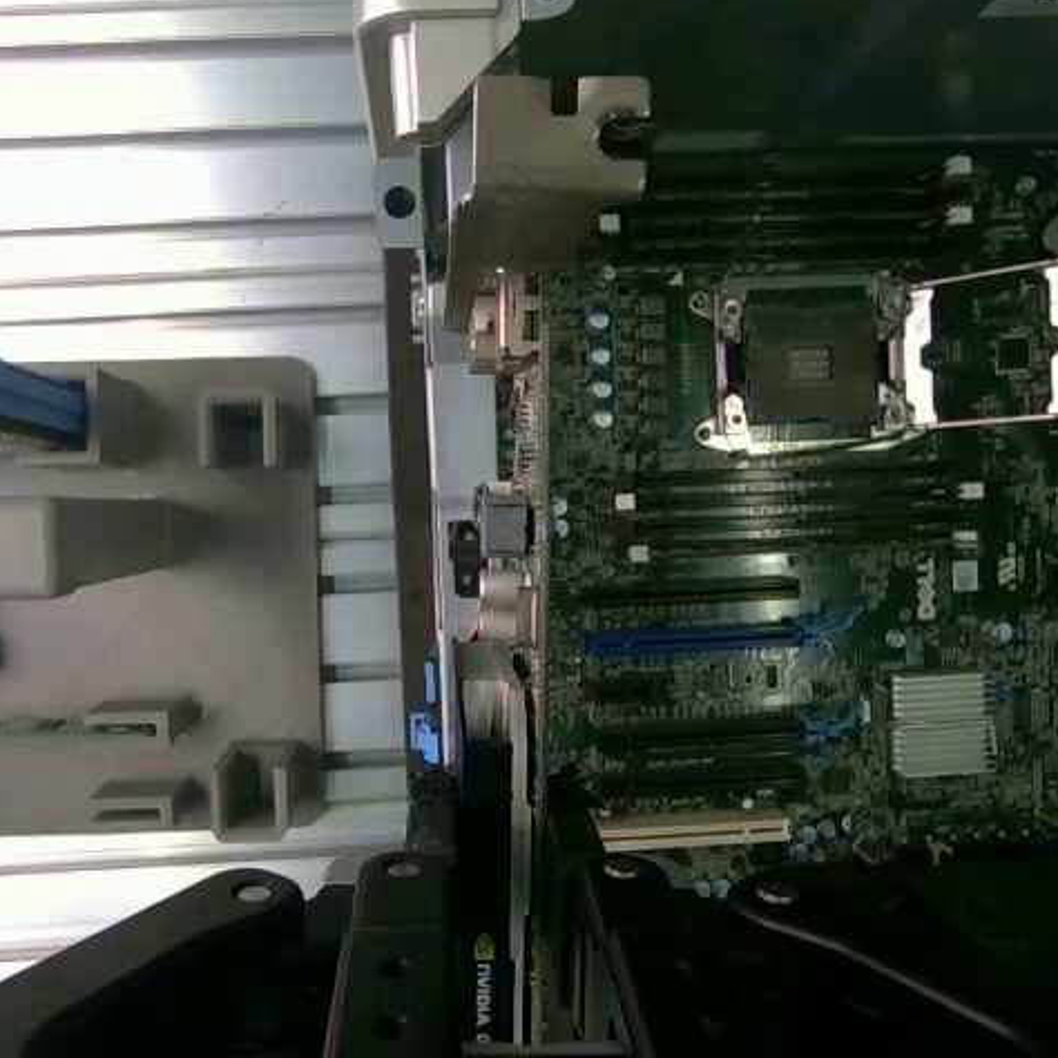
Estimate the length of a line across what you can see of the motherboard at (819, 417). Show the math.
True size ≈ 30.1 cm
Edges: (815, 160), (827, 857)
Apparent size = √((827 - 815)² + (857 - 160)²) = 697 px
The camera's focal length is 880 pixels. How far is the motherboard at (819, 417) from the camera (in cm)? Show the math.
Depth = focal length × true size / apparent size = 880 × 30.1 / 697 = 38.0 cm
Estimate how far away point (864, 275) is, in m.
0.37
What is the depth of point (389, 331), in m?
0.37
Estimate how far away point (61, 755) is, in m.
0.39
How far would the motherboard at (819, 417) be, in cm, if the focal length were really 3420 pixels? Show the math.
Depth = focal length × true size / apparent size = 3420 × 30.1 / 697 = 147.7 cm
